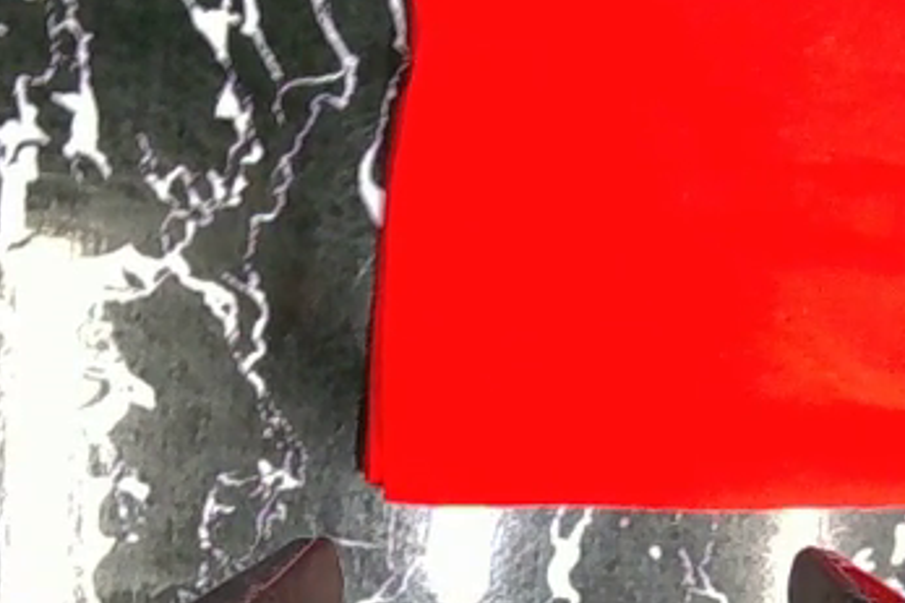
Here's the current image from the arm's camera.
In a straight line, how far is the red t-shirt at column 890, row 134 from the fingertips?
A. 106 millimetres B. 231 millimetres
B
